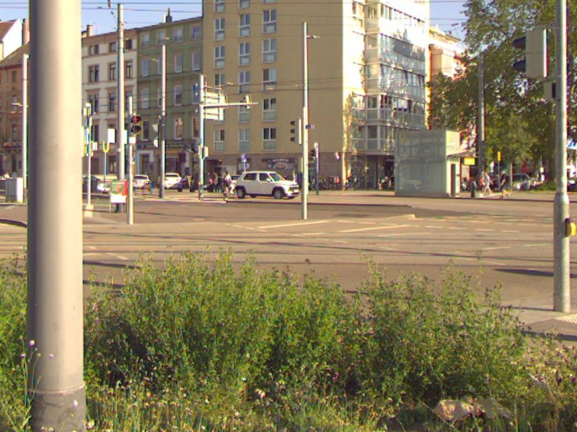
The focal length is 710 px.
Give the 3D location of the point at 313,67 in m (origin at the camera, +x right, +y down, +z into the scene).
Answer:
(2.16, -12.89, 65.38)

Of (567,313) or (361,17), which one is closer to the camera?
(567,313)

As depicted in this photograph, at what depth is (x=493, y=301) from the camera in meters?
9.10

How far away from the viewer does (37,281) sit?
937 cm

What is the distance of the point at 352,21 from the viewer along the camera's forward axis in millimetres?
66196

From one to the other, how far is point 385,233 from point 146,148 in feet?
202

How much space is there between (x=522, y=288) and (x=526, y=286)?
20 cm

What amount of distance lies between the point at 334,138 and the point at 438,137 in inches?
678

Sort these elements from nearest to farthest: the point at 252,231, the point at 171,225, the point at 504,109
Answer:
the point at 252,231 < the point at 171,225 < the point at 504,109

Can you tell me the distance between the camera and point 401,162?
5015 centimetres

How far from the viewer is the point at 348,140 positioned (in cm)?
6616

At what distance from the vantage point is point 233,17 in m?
69.5

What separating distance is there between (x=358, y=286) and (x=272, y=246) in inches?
179

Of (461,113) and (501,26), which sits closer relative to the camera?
(461,113)

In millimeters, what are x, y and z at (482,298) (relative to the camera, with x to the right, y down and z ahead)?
(2279, 944, 9352)

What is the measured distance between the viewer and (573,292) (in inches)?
389

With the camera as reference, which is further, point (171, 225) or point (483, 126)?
point (483, 126)

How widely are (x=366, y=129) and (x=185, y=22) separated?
70.0 ft

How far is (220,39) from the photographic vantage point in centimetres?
7050

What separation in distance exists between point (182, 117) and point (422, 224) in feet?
184

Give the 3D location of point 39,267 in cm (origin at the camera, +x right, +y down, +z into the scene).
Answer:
(-375, 77, 1042)

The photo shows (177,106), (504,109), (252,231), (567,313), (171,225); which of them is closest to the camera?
(567,313)

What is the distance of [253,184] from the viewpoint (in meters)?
42.0
